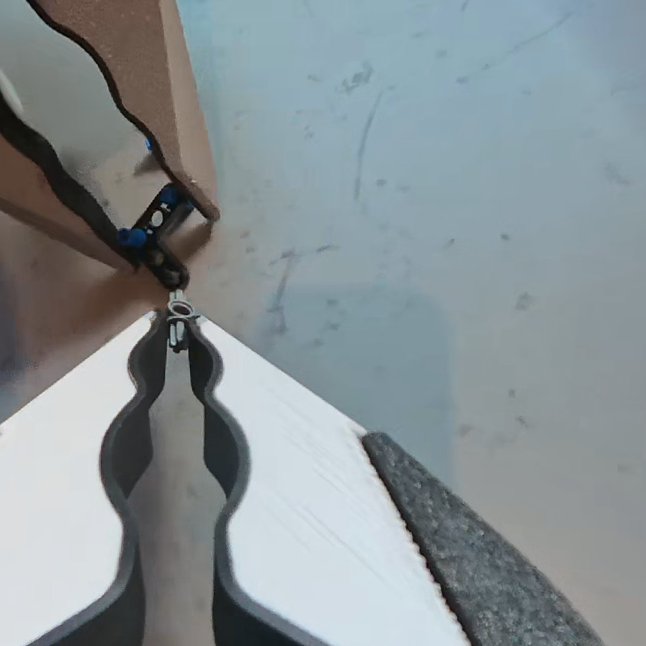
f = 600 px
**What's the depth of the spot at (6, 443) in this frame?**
84 millimeters

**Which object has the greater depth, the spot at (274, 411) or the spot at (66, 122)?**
The spot at (66, 122)

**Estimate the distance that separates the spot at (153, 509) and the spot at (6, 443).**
82 millimeters

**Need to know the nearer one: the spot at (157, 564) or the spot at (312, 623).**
The spot at (312, 623)

